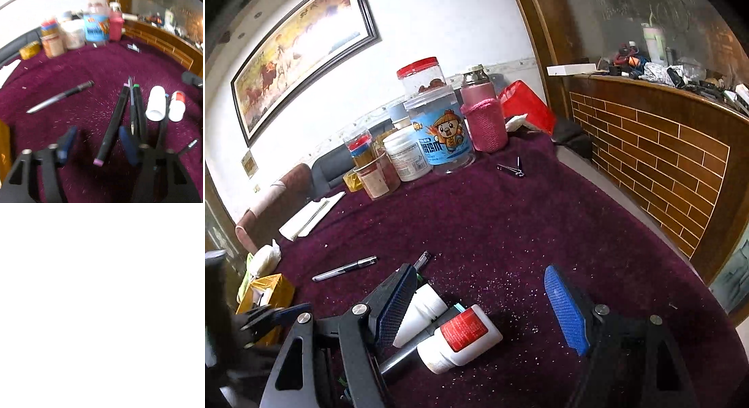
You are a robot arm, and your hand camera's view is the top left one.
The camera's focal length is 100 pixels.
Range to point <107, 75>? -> 21.6 cm
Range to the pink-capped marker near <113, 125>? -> 13.3 cm
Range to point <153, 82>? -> 20.6 cm
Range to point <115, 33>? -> 33.1 cm
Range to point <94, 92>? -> 18.3 cm
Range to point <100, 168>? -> 10.4 cm
